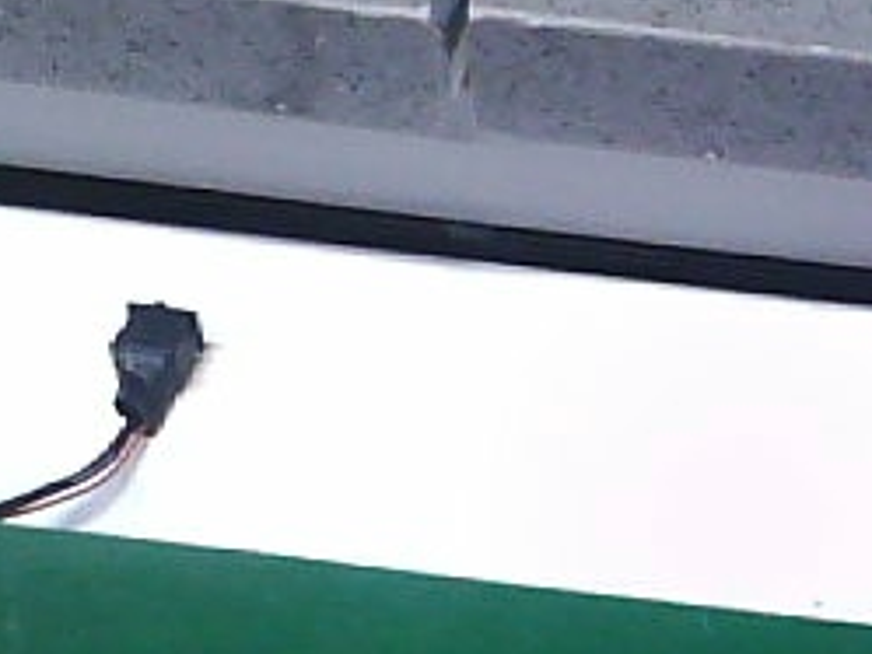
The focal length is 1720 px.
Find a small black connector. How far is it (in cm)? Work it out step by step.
Location: (159, 344)
Opposite edges: (123, 415), (177, 308)
Size in pixels = √((177 − 123)² + (415 − 308)²) = 120 px
Actual size ≈ 3.5 cm
Distance from the camera = focal length × actual size ÷ size in pixels = 1720 × 3.5 ÷ 120 = 50.2 cm
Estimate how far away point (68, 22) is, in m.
0.477
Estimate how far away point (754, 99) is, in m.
0.469
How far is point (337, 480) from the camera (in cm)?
48.2
